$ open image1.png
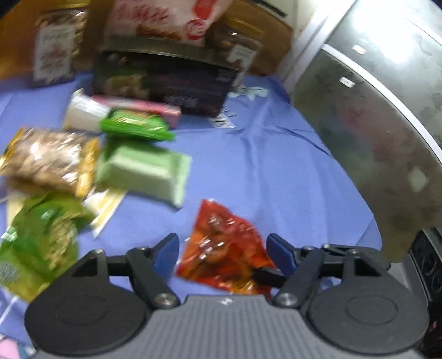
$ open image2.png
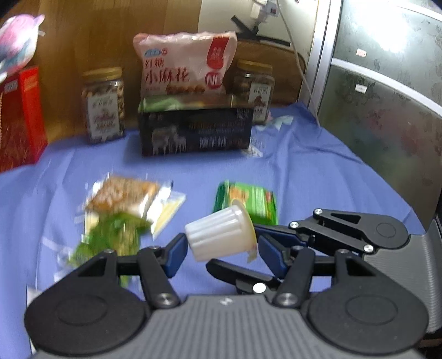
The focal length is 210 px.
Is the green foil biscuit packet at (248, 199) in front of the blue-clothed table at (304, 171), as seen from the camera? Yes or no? yes
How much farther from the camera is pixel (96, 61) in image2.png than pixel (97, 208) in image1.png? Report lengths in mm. 190
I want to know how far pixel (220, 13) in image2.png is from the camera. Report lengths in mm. 391
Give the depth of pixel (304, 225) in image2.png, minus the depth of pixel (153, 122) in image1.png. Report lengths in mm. -36
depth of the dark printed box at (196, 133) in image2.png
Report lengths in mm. 346
